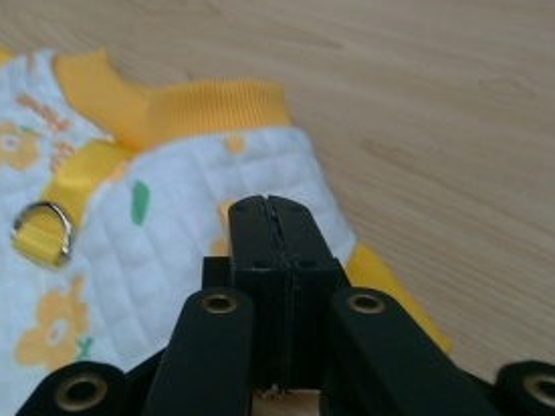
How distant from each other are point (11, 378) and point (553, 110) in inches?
8.39

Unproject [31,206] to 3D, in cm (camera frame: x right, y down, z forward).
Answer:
(-8.3, 0.0, 13.9)

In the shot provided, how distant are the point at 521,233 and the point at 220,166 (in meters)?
0.10

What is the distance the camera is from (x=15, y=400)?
11.2 cm

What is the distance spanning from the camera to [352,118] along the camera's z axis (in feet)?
0.60

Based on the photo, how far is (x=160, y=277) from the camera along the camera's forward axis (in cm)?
9.7

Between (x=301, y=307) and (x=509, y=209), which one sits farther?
(x=509, y=209)

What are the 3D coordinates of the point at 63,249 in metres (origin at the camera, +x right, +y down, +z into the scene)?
(-0.069, 0.013, 0.133)

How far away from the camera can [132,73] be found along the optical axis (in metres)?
0.21

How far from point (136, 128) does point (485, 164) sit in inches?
5.04

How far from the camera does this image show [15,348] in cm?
12.2

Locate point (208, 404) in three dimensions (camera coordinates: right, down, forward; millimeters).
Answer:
(-8, 23, 51)

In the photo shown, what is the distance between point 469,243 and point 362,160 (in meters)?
0.05

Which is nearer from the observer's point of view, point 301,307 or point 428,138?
point 301,307

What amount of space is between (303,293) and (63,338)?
83 mm

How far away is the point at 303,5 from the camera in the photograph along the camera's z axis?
0.769 ft

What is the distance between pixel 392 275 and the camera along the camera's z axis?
5.60 inches

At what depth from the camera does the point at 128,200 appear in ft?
0.42

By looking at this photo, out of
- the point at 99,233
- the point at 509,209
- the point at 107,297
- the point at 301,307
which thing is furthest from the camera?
the point at 509,209

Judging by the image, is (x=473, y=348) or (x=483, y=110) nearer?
(x=473, y=348)

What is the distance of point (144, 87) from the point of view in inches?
7.88

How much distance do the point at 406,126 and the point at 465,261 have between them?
0.06 metres

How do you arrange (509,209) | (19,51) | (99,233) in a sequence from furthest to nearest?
1. (19,51)
2. (509,209)
3. (99,233)
